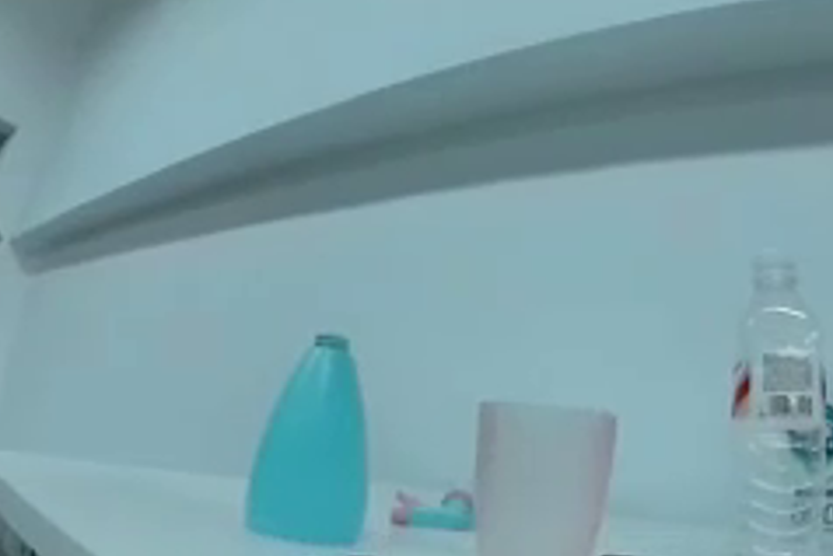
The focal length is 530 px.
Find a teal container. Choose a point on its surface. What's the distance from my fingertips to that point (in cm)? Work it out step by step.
Where the fingertips would meet: pixel (457, 550), depth ≈ 10.7 cm
Teal container: pixel (306, 442), depth ≈ 32.6 cm
Ahead = object depth - fingertip depth = 32.6 - 10.7 = 21.9 cm
Right of the fingertips ≈ -11.1 cm
Down from the fingertips ≈ 3.8 cm
Distance = sqrt(ahead^2 + right^2 + down^2) = sqrt(21.9^2 + (-11.1)^2 + 3.8^2) = 24.8 cm
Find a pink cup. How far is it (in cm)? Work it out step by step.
Location: (540, 494)
Edges: (477, 503), (607, 503)
Size in the image = 607 - 477 = 130 px
Actual size ≈ 6.8 cm
Depth = focal length * actual size / size in the image = 530 * 6.8 / 130 = 27.7 cm
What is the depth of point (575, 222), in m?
0.886
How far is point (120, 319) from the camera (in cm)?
163.2
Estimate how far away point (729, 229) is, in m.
0.751
